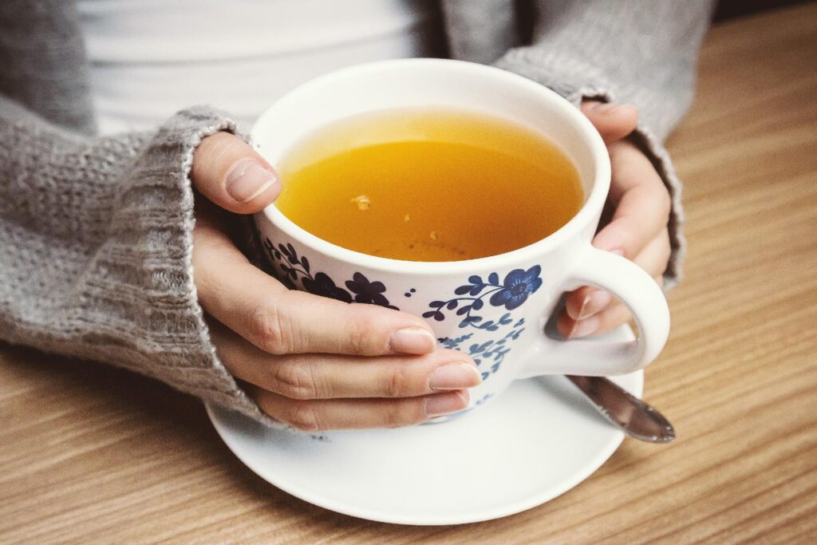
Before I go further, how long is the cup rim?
About 10.6 centimeters, I think.
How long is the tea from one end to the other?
Estimated 10.3 centimeters.
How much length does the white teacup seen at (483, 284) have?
14.1 centimeters end to end.
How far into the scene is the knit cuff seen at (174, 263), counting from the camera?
The camera is 34.7 centimeters from the knit cuff seen at (174, 263).
